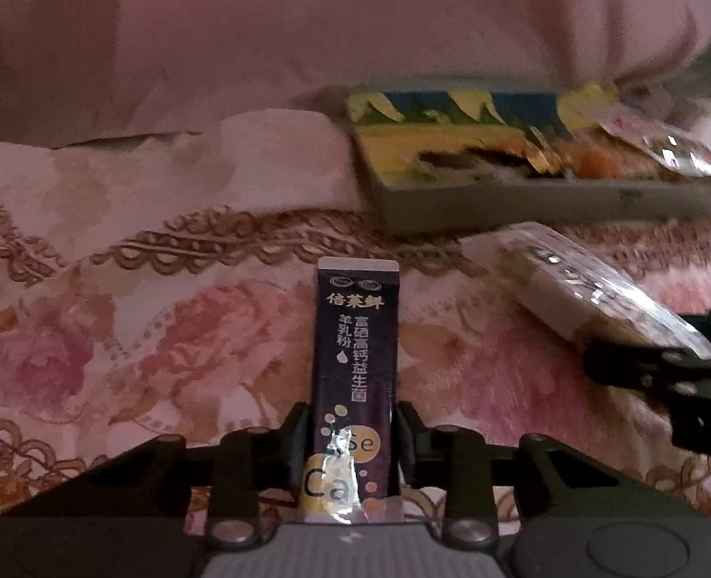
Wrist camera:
Of the surface at x=463, y=13 and the surface at x=458, y=240, the lower depth value goes to the surface at x=458, y=240.
The camera is separated from the surface at x=367, y=459 by 0.12 meters.
Comparing the surface at x=475, y=480 with the surface at x=246, y=415, the object at greater depth is the surface at x=246, y=415.
The distance from the surface at x=689, y=256 to the surface at x=67, y=242 is 0.49 meters.
The picture puts the surface at x=689, y=256 at a depth of 0.23 meters.
The surface at x=67, y=242 lies at roughly 0.27 meters from the camera.
The surface at x=475, y=480 and the surface at x=463, y=13 sit about 0.53 meters from each other.
